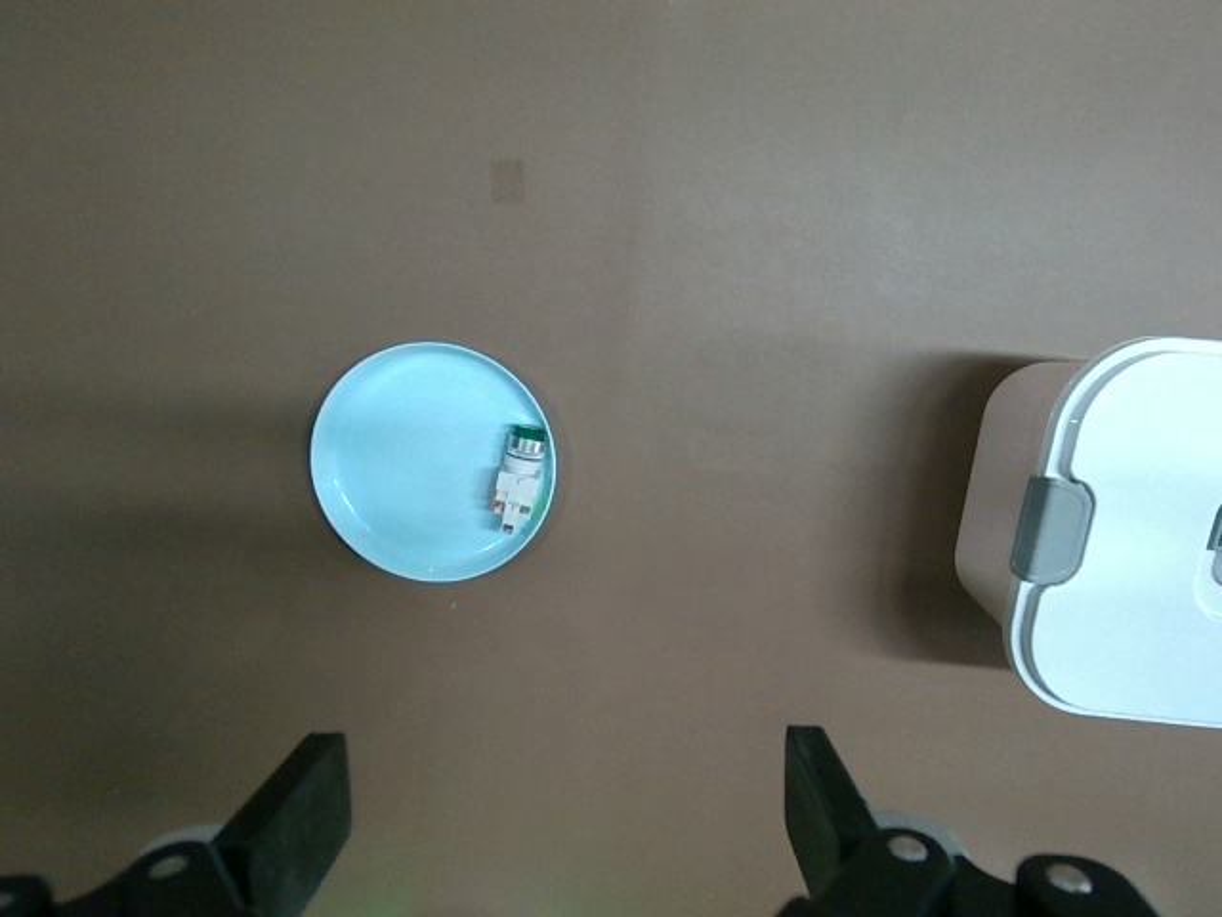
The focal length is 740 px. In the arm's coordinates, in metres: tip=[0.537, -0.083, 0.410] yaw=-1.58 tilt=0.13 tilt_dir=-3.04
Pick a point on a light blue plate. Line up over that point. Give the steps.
Light blue plate: pixel (413, 425)
Going straight down, the gripper lands at: (596, 430)
Gap right in the picture ≈ -0.140 m
Gap up in the picture ≈ 0.008 m
Picture right, in the arm's axes = (cos(yaw), sin(yaw)) = (cos(-1.58), sin(-1.58)) = (-0.009, -1.000)
Picture up, in the arm's axes = (-sin(yaw), cos(yaw)) = (1.000, -0.009)
Move = gap right * picture right + gap up * picture up = -0.140 * (-0.009, -1.000) + 0.008 * (1.000, -0.009) = (0.009, 0.140) m
Target = tip + move = (0.537, -0.083) + (0.009, 0.140) = (0.546, 0.057) m
Distance to move = sqrt(0.009^2 + 0.140^2) = 0.140 m
Lined up to begin with (within 0.02 m)? 0.140 >= 0.02, so no
